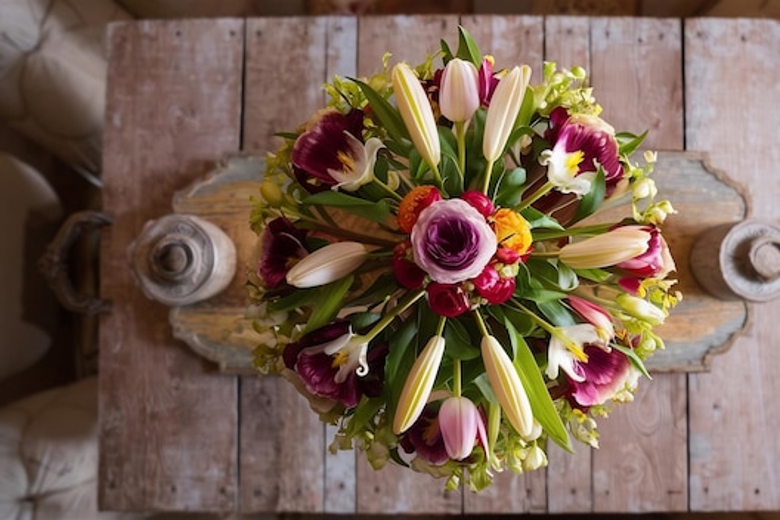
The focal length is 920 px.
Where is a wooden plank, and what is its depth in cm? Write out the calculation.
Position in the image: (392, 476)
Endpoints: (401, 19), (401, 511)
Size in the image = 511 - 19 = 492 px
Real size ≈ 57.6 cm
Distance from the camera = focal length × real size / size in the image = 920 × 57.6 / 492 = 107.7 cm
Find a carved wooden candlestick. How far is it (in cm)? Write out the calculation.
Position in the image: (182, 259)
Endpoints: (130, 257), (235, 260)
Size in the image = √((235 - 130)² + (260 - 257)²) = 105 px
Real size ≈ 11.1 cm
Distance from the camera = focal length × real size / size in the image = 920 × 11.1 / 105 = 97.3 cm
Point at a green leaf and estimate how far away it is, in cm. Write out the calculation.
Position in the image: (538, 390)
Endpoints: (505, 321), (568, 451)
Size in the image = √((568 - 505)² + (451 - 321)²) = 144 px
Real size ≈ 12.1 cm
Distance from the camera = focal length × real size / size in the image = 920 × 12.1 / 144 = 77.3 cm
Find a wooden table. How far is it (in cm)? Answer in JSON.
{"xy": [637, 93], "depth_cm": 108.3}
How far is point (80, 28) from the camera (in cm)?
123.4
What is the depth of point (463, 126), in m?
0.788
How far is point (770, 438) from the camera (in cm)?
107.8
